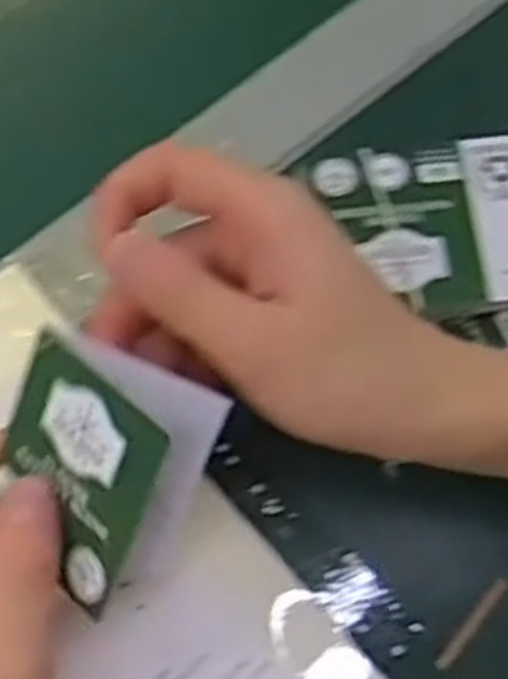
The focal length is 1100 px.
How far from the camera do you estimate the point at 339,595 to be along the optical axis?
0.405 m

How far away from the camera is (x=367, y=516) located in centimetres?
41.3

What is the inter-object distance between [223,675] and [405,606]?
0.071 m

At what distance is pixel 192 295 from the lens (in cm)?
34.2

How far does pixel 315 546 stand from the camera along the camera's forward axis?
1.342 feet

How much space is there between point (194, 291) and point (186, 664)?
0.469ft

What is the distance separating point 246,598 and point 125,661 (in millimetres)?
49

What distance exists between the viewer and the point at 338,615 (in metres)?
0.405

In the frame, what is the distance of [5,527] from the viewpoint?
32.9 cm

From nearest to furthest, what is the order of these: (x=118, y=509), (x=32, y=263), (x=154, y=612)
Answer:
(x=118, y=509) → (x=154, y=612) → (x=32, y=263)

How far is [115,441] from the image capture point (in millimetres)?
323

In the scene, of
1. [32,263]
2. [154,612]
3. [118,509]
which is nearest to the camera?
[118,509]

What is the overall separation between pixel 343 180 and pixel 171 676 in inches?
7.81

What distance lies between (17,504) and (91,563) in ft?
0.093

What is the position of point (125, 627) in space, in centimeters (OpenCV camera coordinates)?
(-4.7, 10.4, 39.9)

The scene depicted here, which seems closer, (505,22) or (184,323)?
(184,323)

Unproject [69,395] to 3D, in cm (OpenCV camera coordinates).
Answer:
(-5.6, 1.7, 33.2)

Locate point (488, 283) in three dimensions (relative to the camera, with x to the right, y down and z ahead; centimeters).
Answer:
(9.0, -2.2, 42.3)

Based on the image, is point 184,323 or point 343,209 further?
point 343,209

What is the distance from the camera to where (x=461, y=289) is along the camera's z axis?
0.417m

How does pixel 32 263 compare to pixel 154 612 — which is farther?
pixel 32 263

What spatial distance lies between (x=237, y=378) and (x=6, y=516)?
82mm

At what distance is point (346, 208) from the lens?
43.3 cm
